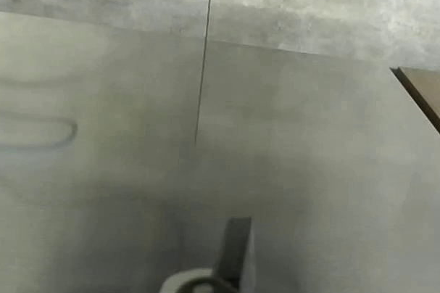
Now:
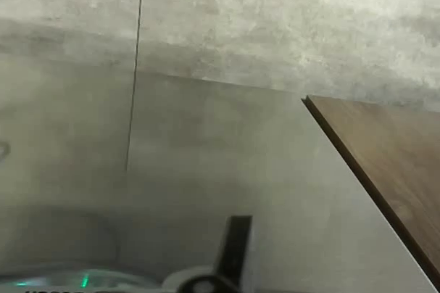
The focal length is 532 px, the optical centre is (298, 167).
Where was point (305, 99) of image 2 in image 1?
[396, 70]
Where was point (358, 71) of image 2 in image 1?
out of view
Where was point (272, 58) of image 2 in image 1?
[358, 21]
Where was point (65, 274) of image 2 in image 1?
out of view
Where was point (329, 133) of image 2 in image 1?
[434, 120]
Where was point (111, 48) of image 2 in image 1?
[181, 11]
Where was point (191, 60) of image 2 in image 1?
[268, 24]
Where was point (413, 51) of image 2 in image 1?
out of view
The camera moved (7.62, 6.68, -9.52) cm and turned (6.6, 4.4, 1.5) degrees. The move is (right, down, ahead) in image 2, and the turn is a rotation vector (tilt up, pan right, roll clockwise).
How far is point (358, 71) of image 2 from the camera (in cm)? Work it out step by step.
Match in image 1: out of view, so can't triangulate
Depth: about 107.5 cm
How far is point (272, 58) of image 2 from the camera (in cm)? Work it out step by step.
Match in image 1: (358, 21)
Lens distortion: small
Corrected for the turn = (358, 21) rotated by (-6.6, -4.4, -1.5) degrees = (313, 85)
Disparity in x = 313 - 272 = 41 px
Pixels from centre = 313 - 298 = 15 px
Depth = (focal length * move right - pixels from centre * move ahead) / disparity = (532 * 7.62 - 15 * (-9.52)) / 41 = (4053.84 - (-142.8)) / 41 = 4196.64 / 41 = 102.4 cm
